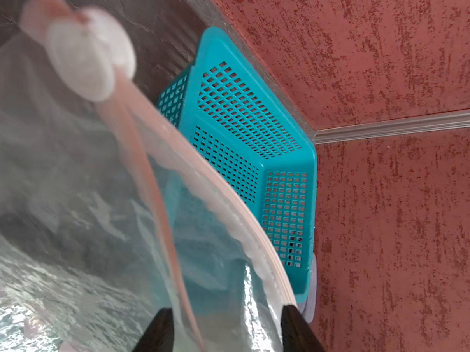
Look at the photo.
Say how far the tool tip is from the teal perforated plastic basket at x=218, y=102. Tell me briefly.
Around 31.4 centimeters, I'd say.

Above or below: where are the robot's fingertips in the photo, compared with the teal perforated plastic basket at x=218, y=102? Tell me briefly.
The robot's fingertips appear below the teal perforated plastic basket at x=218, y=102 in the photo.

